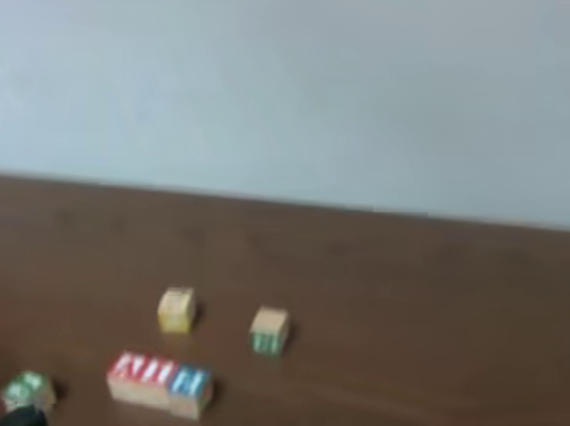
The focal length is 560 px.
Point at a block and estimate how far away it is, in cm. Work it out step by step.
Location: (178, 298)
Opposite edges: (177, 288), (177, 332)
Span in pixels = 332 - 288 = 44 px
Actual span ≈ 4.7 cm
Depth = focal length * actual span / span in pixels = 560 * 4.7 / 44 = 59.8 cm
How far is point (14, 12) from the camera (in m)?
0.794
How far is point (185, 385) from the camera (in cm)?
49.1
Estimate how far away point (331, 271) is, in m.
0.670
